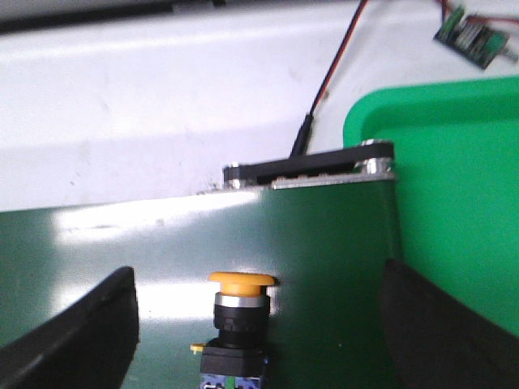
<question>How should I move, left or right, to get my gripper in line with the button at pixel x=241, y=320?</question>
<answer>Left.</answer>
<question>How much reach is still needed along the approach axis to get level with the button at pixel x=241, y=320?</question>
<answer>3.2 in.</answer>
